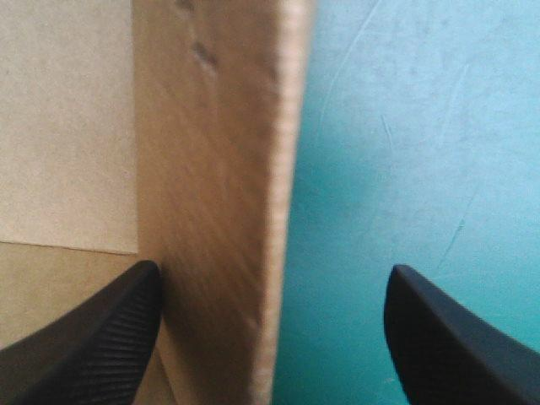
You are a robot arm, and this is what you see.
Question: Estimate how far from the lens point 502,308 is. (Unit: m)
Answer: 0.186

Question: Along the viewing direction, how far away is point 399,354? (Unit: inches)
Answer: 4.3

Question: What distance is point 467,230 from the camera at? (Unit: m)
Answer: 0.177

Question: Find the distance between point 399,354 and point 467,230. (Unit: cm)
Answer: 8.7

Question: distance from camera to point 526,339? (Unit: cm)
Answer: 18.9

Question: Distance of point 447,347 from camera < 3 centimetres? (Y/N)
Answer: N.

